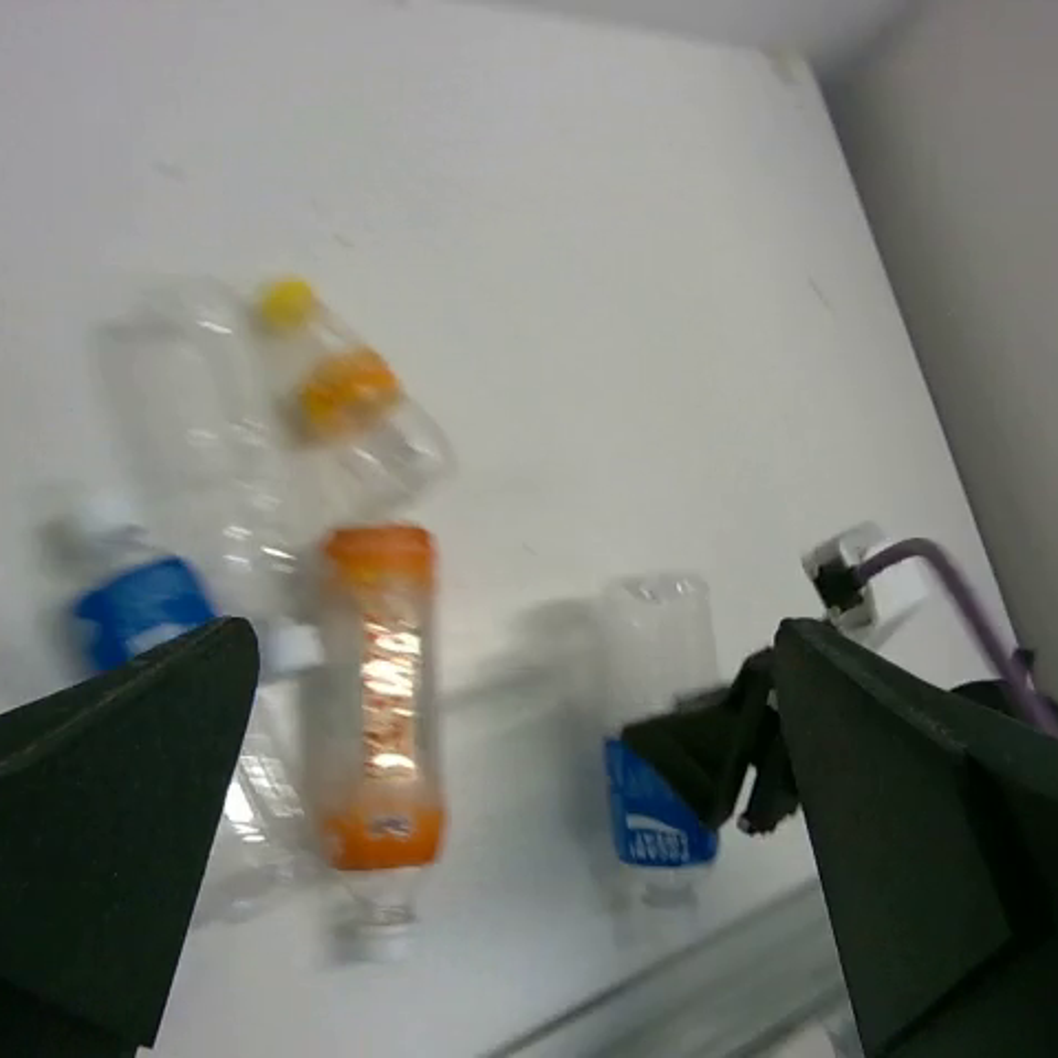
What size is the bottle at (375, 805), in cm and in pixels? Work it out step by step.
Actual size ≈ 22.8 cm
Edge pixels: (366, 528), (381, 957)
Apparent size = √((381 - 366)² + (957 - 528)²) = 429 px
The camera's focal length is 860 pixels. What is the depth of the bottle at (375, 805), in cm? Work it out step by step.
Distance from the camera = focal length · actual size / apparent size = 860 · 22.8 / 429 = 45.7 cm
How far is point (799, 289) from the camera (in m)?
0.779
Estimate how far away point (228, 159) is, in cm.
54.7
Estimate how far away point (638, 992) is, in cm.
51.3
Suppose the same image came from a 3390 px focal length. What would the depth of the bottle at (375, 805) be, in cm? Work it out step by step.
Distance from the camera = focal length · actual size / apparent size = 3390 · 22.8 / 429 = 180.2 cm
